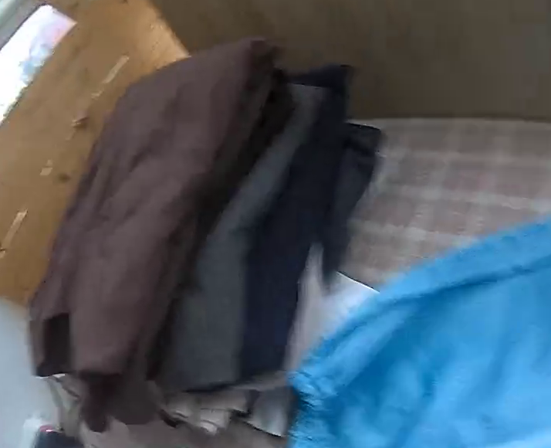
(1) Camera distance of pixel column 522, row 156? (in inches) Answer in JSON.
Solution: {"value_in": 12.6}
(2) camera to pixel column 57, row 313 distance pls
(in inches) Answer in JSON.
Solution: {"value_in": 14.4}
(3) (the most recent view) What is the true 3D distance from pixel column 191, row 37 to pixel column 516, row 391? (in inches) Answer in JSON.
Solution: {"value_in": 19.2}
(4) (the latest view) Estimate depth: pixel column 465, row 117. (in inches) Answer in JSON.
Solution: {"value_in": 14.8}
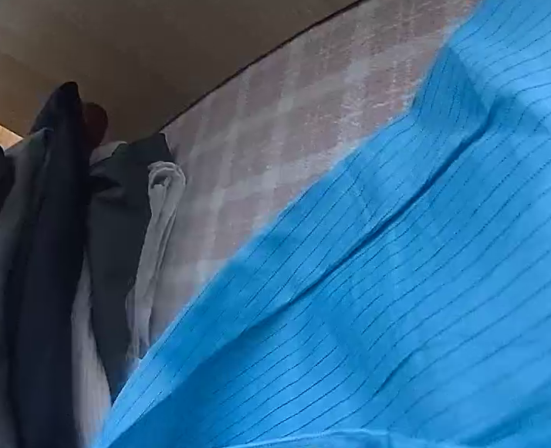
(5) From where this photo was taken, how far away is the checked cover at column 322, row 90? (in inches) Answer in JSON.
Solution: {"value_in": 8.4}
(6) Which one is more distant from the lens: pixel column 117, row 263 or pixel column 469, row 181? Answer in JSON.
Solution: {"value": "pixel column 117, row 263"}
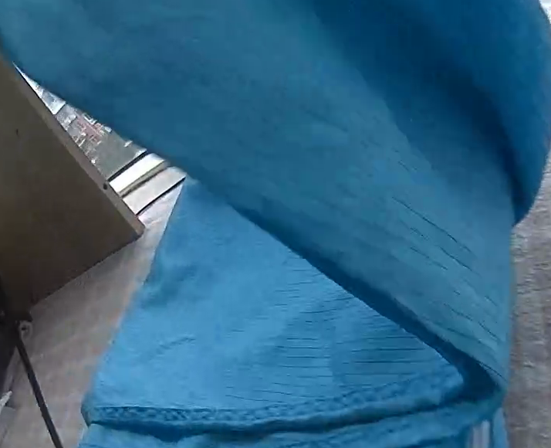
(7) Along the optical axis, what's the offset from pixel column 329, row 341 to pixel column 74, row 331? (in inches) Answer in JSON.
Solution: {"value_in": 11.6}
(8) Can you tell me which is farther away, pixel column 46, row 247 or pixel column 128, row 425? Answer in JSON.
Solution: {"value": "pixel column 46, row 247"}
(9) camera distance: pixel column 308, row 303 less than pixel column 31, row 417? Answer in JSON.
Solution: {"value": true}
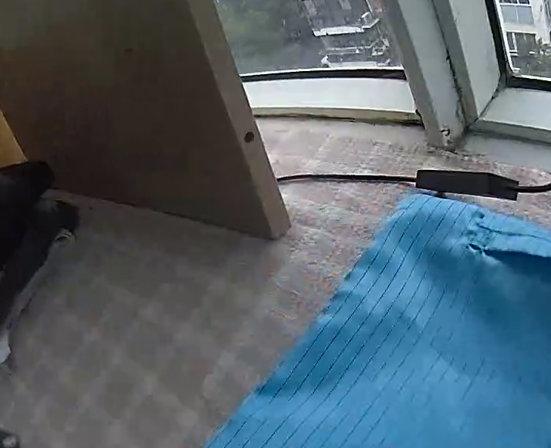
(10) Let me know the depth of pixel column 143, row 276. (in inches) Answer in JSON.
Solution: {"value_in": 14.5}
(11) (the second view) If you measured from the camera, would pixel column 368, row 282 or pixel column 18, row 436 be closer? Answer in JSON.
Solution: {"value": "pixel column 368, row 282"}
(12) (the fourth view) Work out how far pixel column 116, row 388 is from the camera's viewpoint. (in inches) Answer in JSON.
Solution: {"value_in": 11.8}
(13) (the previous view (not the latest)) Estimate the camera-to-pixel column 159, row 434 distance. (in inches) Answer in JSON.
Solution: {"value_in": 10.0}
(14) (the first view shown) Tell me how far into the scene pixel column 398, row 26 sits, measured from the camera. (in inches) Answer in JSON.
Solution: {"value_in": 13.7}
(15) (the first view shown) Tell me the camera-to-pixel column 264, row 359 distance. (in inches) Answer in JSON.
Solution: {"value_in": 11.8}
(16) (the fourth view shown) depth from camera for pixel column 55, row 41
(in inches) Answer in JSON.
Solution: {"value_in": 14.6}
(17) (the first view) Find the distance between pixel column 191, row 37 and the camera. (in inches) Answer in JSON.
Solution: {"value_in": 20.6}
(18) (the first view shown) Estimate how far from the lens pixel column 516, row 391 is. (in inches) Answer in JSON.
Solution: {"value_in": 9.2}
